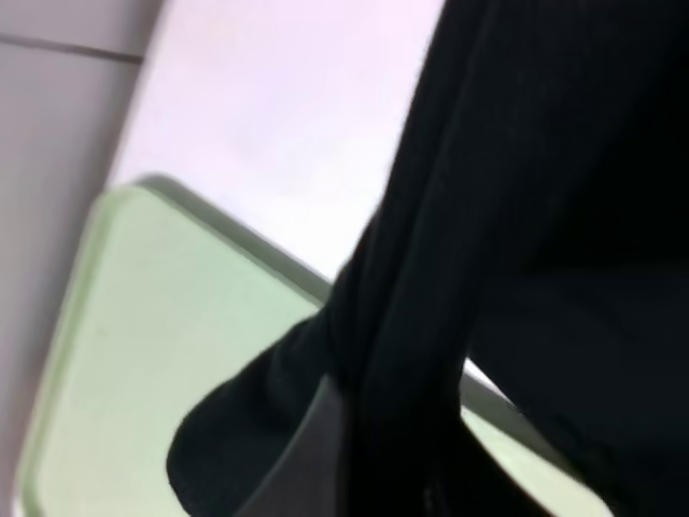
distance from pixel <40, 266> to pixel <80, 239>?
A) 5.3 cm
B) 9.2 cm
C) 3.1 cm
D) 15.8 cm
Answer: C)
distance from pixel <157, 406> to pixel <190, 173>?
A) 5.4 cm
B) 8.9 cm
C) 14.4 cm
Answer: C)
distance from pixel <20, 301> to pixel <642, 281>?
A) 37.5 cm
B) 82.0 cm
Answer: A)
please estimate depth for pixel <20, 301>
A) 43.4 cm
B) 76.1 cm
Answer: A)
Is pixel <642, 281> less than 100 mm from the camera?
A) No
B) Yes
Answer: A)
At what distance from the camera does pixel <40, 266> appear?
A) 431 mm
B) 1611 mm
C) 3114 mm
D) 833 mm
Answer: A)
